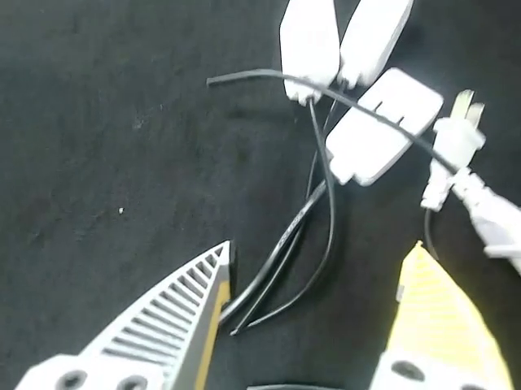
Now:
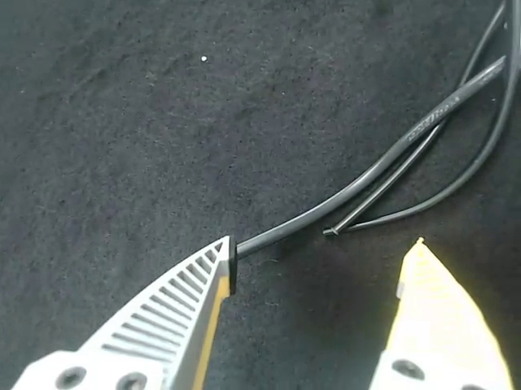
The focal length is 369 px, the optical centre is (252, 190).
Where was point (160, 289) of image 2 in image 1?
on the gripper
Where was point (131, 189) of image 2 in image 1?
[72, 329]
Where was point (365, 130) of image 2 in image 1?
[247, 245]
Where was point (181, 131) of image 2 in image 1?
[109, 272]
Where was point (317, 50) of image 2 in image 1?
[203, 192]
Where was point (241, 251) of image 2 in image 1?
hidden
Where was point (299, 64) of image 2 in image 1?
[191, 204]
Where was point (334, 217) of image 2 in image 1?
[236, 319]
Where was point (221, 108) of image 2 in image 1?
[138, 247]
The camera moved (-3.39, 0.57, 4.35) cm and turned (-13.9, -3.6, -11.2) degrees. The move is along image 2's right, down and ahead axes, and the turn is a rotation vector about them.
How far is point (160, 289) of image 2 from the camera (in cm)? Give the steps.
Match in image 1: it moves with the camera, so can't triangulate
Estimated depth ≈ 9.9 cm
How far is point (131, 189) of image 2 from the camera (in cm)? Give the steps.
Match in image 1: (72, 329)
Lens distortion: small
Corrected for the turn = (72, 329) rotated by (13.9, 3.6, 11.2) degrees = (94, 200)
Disparity in x = 94 - 131 = -37 px
Pixels from centre = 94 - 252 = -158 px
Depth = (focal length * move right - pixels from centre * move ahead) / disparity = (369 * (-3.39) - (-158) * 4.35) / (-37) = (-1250.91 - (-687.3)) / (-37) = -563.61 / (-37) = 15.2 cm
